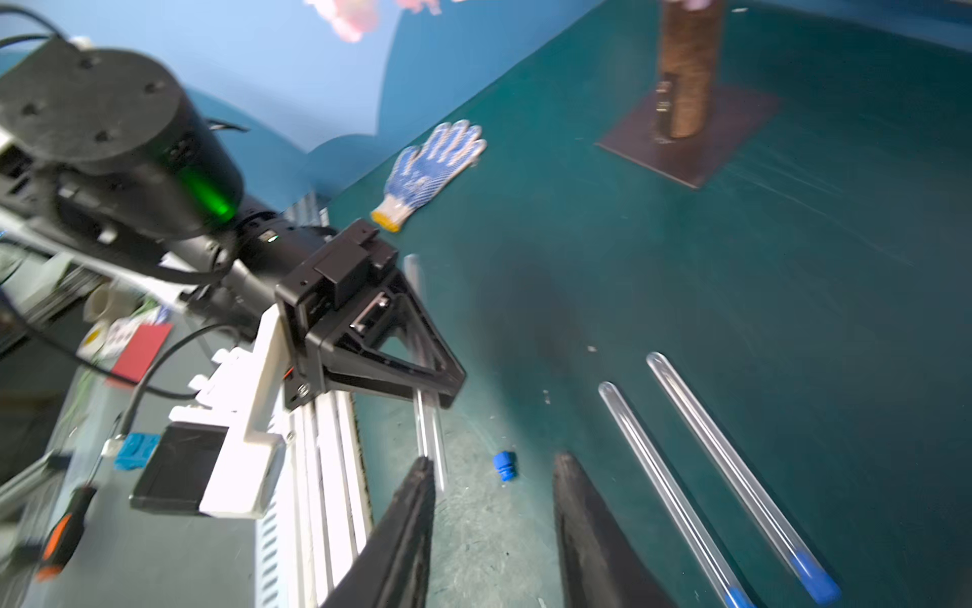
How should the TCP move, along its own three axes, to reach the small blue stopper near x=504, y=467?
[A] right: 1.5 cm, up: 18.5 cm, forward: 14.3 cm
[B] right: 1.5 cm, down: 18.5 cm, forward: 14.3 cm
B

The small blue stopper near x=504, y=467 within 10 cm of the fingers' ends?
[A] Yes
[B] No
B

